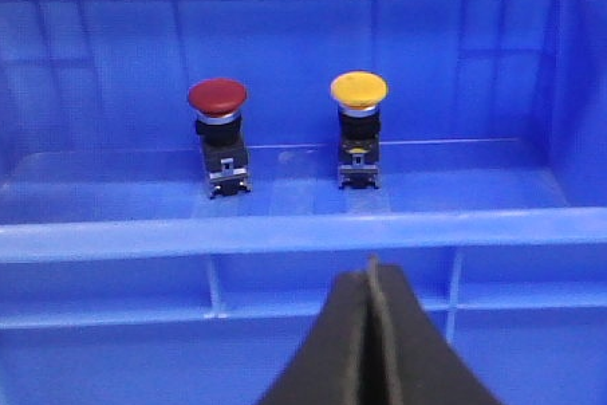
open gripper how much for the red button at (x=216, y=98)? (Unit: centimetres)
3.3 centimetres
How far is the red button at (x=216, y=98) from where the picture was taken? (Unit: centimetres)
39.3 centimetres
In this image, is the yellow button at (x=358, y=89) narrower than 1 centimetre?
nope
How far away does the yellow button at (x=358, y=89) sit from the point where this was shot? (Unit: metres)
0.401 metres
